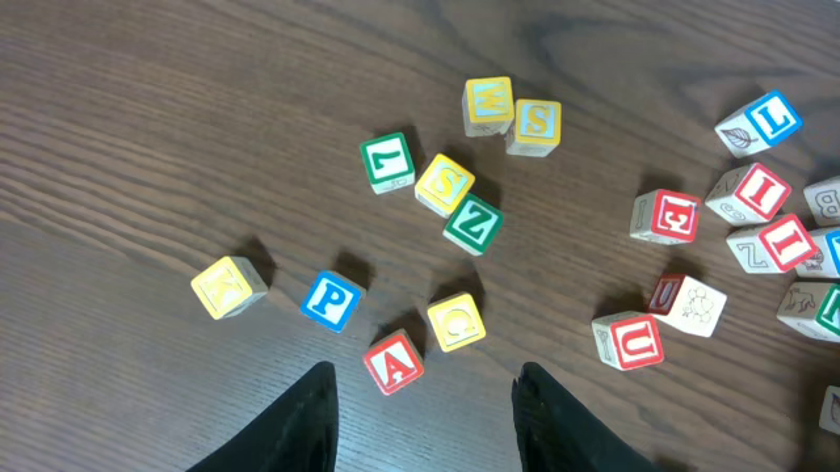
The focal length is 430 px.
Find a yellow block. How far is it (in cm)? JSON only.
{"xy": [453, 314], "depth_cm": 27.1}
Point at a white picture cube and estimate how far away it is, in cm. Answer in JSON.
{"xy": [748, 196], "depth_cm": 28.0}
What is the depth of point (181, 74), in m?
0.317
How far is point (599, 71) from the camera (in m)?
0.320
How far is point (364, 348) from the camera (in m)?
0.298
